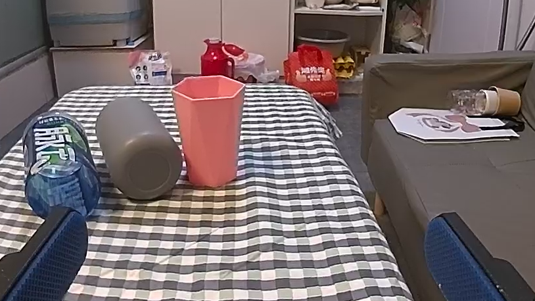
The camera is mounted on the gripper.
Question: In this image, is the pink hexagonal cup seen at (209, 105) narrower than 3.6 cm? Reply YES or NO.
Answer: NO

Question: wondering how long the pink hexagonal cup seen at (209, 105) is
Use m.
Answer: 0.11 m

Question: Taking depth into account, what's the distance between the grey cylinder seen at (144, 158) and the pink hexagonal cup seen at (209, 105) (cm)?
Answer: 8 cm

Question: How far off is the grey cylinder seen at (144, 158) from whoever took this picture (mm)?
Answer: 347 mm

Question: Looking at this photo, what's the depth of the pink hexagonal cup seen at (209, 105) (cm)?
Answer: 36 cm

